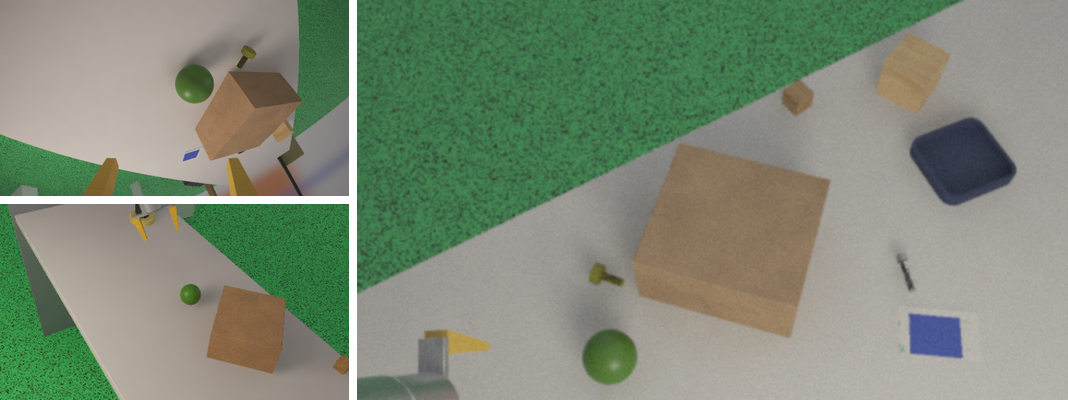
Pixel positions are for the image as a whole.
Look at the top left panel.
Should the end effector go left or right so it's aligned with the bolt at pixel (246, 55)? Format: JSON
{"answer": "right"}
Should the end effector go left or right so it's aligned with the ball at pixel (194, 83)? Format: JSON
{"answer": "right"}
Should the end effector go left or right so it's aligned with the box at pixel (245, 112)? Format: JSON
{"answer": "right"}
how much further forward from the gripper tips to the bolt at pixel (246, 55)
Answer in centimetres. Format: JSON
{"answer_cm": 20.3}
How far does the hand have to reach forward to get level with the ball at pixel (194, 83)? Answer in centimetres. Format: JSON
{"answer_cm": 14.5}
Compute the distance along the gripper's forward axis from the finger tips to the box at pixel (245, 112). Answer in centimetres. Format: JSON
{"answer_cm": 16.7}
